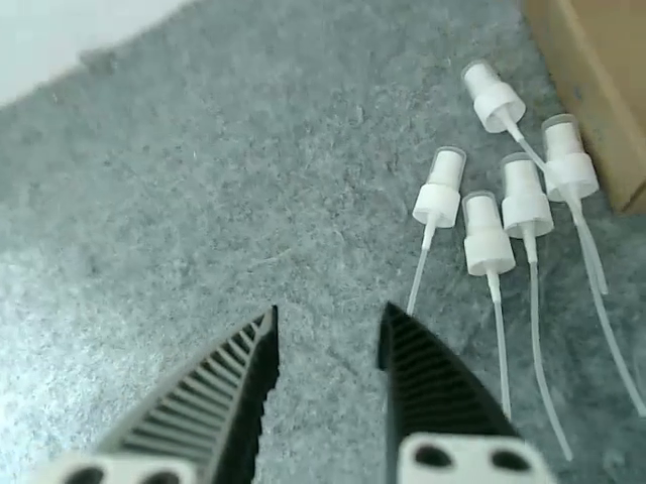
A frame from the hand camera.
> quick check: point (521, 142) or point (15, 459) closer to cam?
point (521, 142)
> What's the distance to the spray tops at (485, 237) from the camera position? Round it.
0.23 m
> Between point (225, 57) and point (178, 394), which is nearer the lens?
point (178, 394)
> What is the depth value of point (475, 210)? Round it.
0.24 m
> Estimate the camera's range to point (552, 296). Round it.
0.23 m
